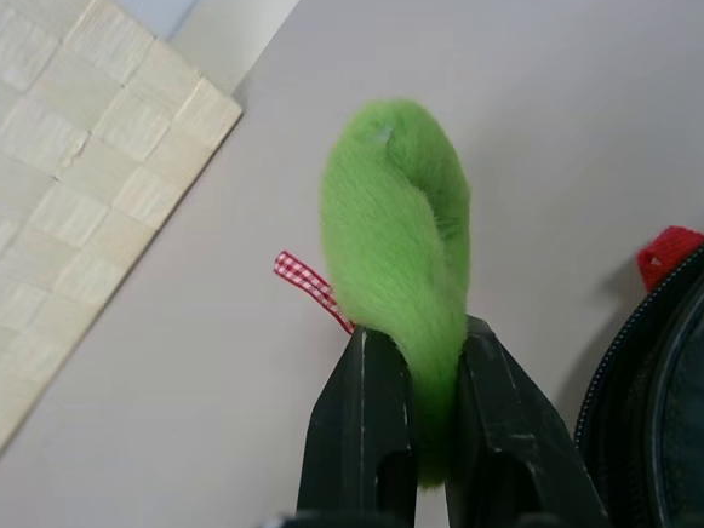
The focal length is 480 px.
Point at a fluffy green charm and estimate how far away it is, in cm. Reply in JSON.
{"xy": [395, 193], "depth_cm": 7.6}
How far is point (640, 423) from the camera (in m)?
0.10
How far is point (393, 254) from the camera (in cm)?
7.3
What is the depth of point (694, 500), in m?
0.10
